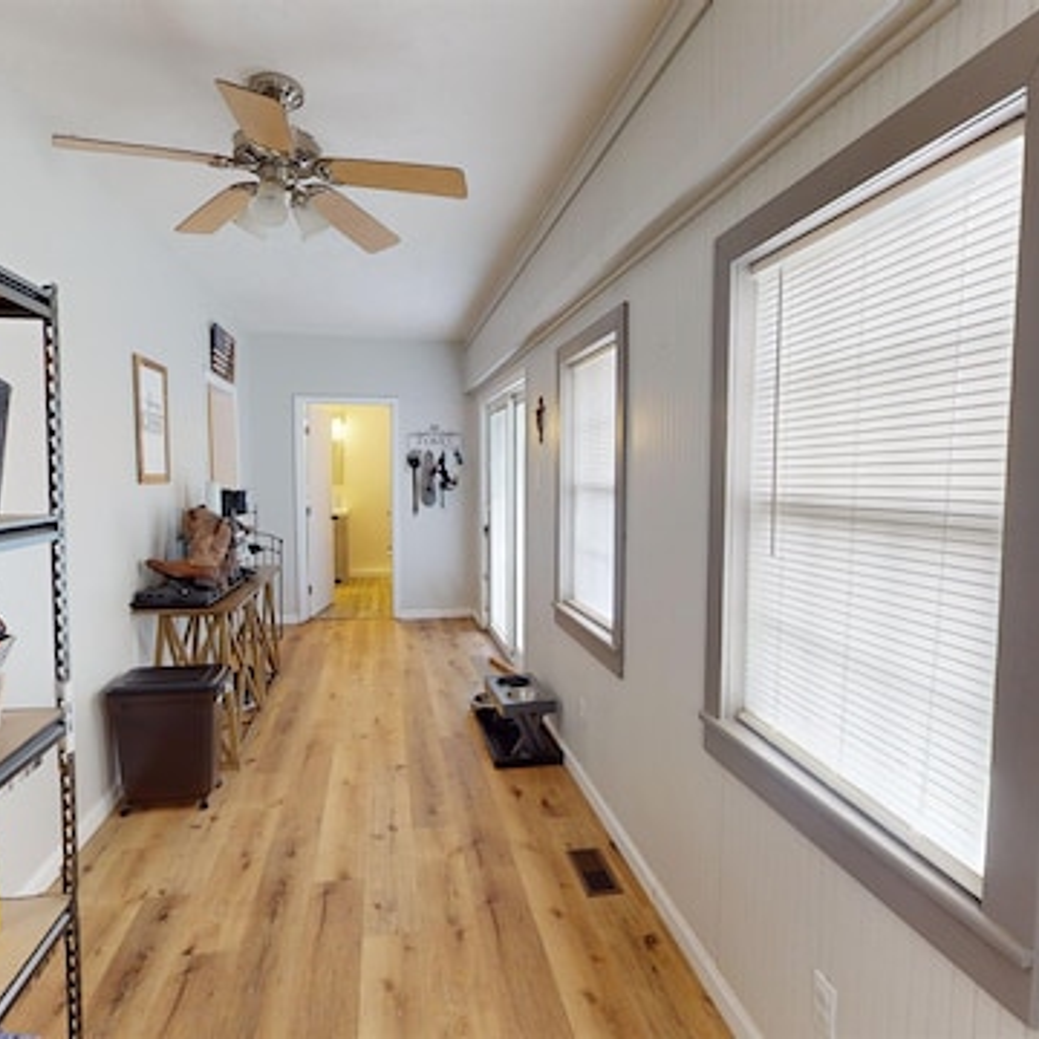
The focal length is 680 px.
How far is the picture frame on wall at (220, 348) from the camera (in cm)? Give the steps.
Edge pixels: (221, 324), (222, 380)
Physical span ≈ 38.4 cm
Span in pixels = √((222 - 221)² + (380 - 324)²) = 56 px
Distance = focal length × physical span / span in pixels = 680 × 38.4 / 56 = 466.3 cm
